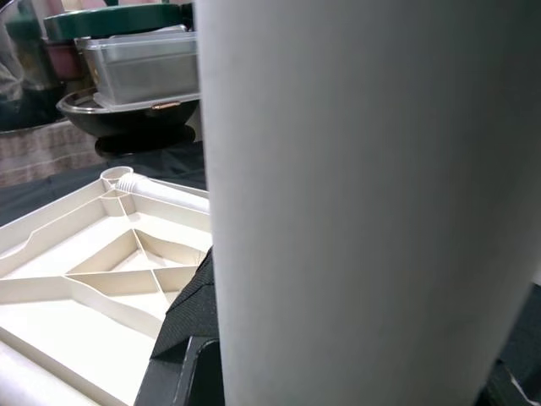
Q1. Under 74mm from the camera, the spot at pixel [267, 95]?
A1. yes

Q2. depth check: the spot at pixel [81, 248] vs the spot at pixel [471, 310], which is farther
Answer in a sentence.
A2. The spot at pixel [81, 248] is further.

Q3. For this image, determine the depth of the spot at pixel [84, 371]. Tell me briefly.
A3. Estimated at 282mm.

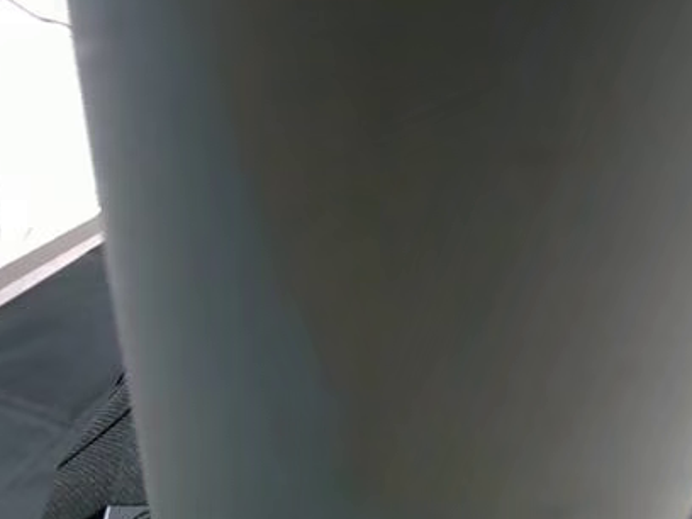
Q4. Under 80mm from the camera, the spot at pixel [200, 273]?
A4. yes

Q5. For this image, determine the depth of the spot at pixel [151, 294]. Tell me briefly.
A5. Estimated at 53mm.

